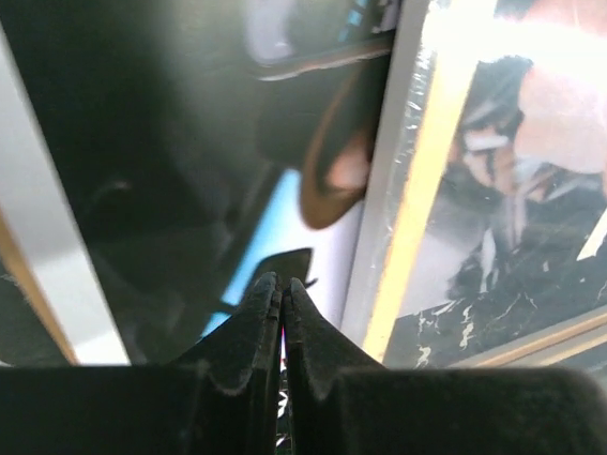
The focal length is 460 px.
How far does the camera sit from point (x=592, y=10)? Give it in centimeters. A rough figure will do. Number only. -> 17
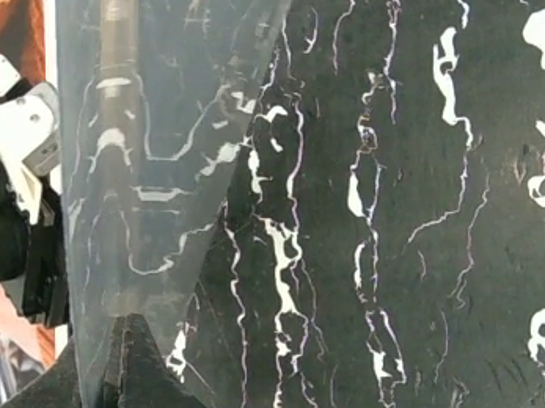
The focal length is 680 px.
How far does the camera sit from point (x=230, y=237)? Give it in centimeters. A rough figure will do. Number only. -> 47
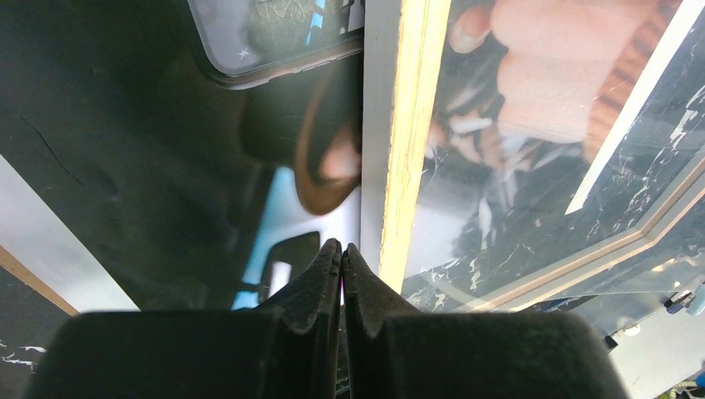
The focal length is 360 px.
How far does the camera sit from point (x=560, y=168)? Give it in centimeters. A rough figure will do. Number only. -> 22
